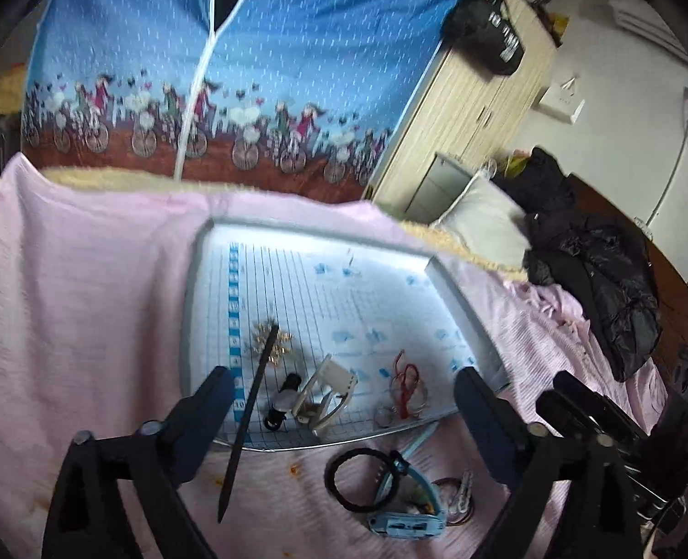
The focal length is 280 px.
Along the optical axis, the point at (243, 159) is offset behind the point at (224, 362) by 64.5 centimeters.
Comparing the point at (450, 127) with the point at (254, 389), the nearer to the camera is the point at (254, 389).
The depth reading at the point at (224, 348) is 22.1 centimeters.
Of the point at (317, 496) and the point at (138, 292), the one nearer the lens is the point at (317, 496).
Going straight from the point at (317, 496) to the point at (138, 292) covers 22.5 centimeters.
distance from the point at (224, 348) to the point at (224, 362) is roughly 1.4 centimeters
